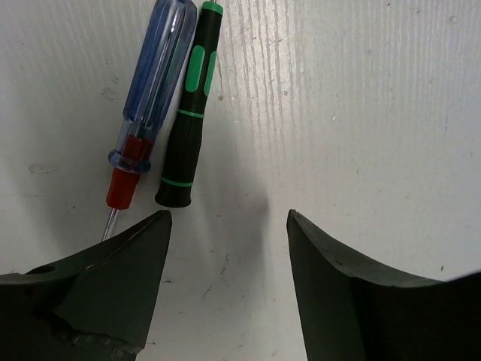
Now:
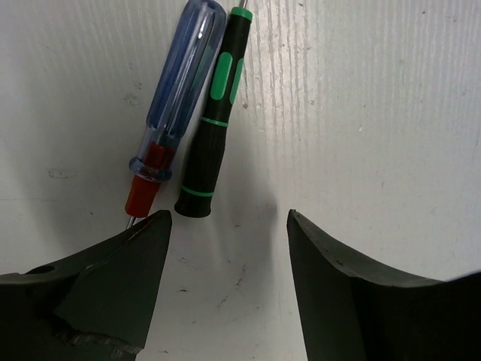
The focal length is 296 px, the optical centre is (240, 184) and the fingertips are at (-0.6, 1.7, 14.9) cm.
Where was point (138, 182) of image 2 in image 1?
[118, 174]
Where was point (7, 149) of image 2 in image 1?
out of view
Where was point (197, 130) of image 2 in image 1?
[174, 122]
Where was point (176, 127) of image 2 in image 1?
[153, 119]
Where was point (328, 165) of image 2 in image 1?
[304, 154]
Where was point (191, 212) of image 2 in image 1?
[171, 202]
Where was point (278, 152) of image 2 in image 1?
[254, 142]
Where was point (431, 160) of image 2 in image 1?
[403, 147]
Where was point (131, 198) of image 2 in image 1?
[111, 191]
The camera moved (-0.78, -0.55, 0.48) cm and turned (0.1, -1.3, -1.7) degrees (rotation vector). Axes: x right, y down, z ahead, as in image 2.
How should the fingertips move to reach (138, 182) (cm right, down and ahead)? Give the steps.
In image 1: (118, 174)
Lens distortion: small
With the camera's turn undone = (118, 174) rotated by (-0.1, 1.3, 1.7) degrees = (126, 171)
Parallax in x = 126 − 138 = -12 px
Pixels from centre = 126 − 240 = -114 px
Depth = (focal length × move right − pixels from centre × move ahead) / parallax = (296 × (-0.78) − (-114) × 0.48) / (-12) = (-230.88 − (-54.72)) / (-12) = -176.16 / (-12) = 14.7 cm
Right of the camera = (x − centre x) × depth / focal length = (138 − 240) × 14.7 / 296 = -5.1 cm
Down from the camera = (y − centre y) × depth / focal length = (182 − 184) × 14.7 / 296 = -0.1 cm
From the fingertips = (right, down, depth) − fingertips = (-5.1, -0.1, 14.7) − (-0.6, 1.7, 14.9) = (-4.5, -1.8, -0.2) cm
Is that point where the fingertips would close? maybe
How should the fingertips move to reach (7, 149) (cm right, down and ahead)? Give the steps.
In image 1: out of view, so can't triangulate
Estimated depth ≈ 14.1 cm
Right of the camera ≈ -11.3 cm
Down from the camera ≈ -1.7 cm
From the fingertips = (right, down, depth) − fingertips = (-11.3, -1.7, 14.1) − (-0.6, 1.7, 14.9) = (-10.7, -3.4, -0.8) cm
Is that point where the fingertips would close? no
